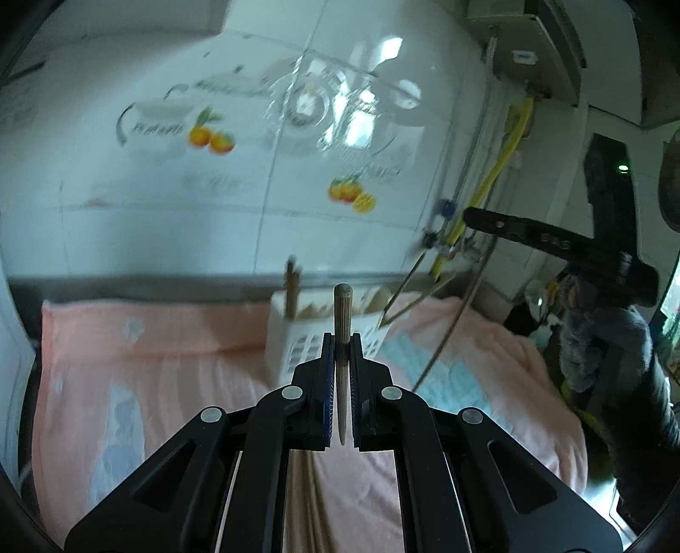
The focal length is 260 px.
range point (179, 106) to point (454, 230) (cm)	61
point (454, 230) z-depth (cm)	60
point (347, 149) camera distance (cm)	38
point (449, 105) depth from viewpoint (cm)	42
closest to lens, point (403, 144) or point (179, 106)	point (179, 106)
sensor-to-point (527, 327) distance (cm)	60
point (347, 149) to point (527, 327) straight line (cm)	67
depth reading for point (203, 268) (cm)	36
